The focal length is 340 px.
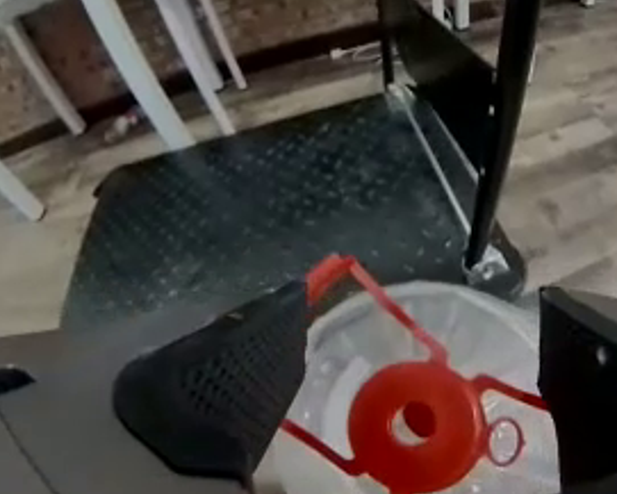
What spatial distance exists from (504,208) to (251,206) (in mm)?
566

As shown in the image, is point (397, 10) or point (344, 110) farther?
point (344, 110)

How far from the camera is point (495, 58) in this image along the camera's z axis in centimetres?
98.2

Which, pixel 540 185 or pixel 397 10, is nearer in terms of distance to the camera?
pixel 397 10

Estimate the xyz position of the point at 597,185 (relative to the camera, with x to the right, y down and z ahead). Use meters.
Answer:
(0.694, -0.104, 0.646)

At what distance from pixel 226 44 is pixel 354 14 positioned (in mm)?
522

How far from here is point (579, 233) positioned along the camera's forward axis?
0.621 m

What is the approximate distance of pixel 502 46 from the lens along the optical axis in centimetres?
19.5

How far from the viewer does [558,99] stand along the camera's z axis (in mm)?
805

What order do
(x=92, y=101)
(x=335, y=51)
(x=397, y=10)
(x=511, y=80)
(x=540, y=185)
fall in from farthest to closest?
(x=92, y=101)
(x=335, y=51)
(x=540, y=185)
(x=397, y=10)
(x=511, y=80)

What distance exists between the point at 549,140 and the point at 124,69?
1144 millimetres

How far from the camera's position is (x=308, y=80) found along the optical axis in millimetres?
1235

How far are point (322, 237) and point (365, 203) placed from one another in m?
0.103

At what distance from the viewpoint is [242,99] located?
1.281 metres

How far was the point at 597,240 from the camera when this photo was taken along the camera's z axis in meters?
0.598

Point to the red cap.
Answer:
[417, 424]

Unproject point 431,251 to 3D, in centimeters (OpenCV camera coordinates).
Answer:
(20.1, 1.4, 56.2)

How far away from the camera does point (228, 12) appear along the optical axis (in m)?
1.146
